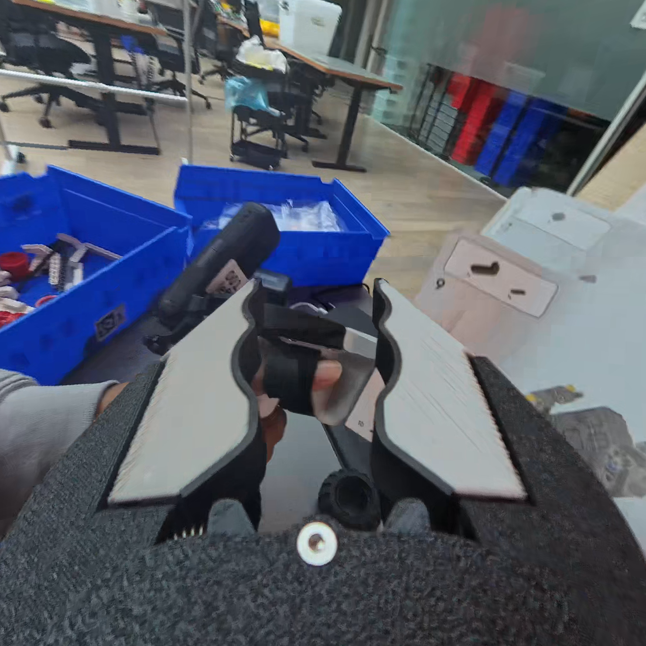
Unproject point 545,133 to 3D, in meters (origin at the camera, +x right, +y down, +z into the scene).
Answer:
(2.293, -1.979, 3.609)

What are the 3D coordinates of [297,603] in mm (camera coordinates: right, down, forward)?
(-3, 36, 46)

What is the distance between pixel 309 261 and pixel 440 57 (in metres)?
5.25

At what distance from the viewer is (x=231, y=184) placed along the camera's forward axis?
1.953ft

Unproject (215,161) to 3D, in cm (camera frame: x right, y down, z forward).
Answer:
(-85.2, -129.6, 275.1)

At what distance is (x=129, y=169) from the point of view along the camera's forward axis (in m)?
2.27

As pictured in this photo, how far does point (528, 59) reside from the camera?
135.63 inches

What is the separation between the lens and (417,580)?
0.160 feet

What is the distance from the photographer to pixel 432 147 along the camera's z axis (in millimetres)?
4737

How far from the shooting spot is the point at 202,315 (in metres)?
0.23

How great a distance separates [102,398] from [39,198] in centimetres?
41.1

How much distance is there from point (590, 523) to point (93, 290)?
1.235 feet

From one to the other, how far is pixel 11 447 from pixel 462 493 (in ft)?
0.68

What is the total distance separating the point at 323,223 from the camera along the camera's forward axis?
1.810 feet

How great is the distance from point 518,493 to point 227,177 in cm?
62.2

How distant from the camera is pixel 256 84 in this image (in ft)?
8.12

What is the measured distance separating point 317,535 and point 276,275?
0.32 metres

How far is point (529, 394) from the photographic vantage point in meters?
0.19
